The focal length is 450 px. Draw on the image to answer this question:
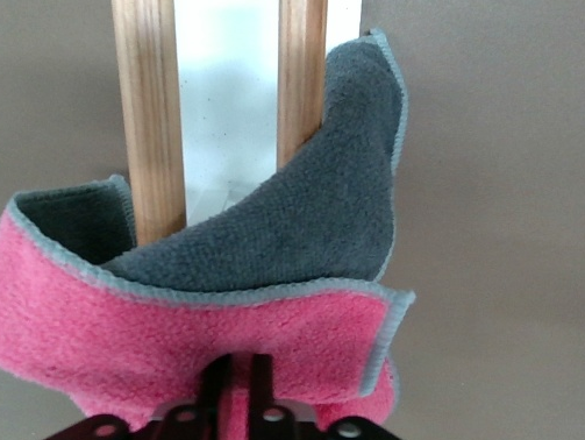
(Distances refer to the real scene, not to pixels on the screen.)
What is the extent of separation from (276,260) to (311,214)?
17 mm

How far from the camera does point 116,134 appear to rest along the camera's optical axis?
242 millimetres

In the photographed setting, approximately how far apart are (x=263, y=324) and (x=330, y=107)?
0.075 meters

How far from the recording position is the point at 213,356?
12.7 cm

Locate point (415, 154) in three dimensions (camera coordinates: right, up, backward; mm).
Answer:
(67, 36, -250)

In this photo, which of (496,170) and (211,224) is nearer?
(211,224)

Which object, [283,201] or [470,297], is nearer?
[283,201]

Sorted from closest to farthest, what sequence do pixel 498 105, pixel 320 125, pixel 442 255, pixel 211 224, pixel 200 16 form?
pixel 211 224 < pixel 320 125 < pixel 200 16 < pixel 498 105 < pixel 442 255

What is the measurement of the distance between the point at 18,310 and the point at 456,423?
1.025ft

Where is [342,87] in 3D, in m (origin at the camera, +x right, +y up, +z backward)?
(0.018, 0.048, -0.165)

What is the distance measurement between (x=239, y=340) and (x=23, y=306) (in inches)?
2.23

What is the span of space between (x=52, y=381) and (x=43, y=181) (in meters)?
0.172

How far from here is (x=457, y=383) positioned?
315 mm

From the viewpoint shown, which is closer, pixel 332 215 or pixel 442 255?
pixel 332 215

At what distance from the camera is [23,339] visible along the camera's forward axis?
11.2 centimetres

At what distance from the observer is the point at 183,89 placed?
23.4 centimetres

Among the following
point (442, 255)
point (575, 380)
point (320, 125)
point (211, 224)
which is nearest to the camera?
point (211, 224)

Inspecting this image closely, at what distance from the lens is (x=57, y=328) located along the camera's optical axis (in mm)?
111

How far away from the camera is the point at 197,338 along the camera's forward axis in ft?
0.396

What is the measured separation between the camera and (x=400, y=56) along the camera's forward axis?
0.753ft

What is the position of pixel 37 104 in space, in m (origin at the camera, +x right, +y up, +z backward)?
(-0.138, 0.063, -0.235)

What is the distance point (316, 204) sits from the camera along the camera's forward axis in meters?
0.132

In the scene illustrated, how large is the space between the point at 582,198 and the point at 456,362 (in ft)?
0.423
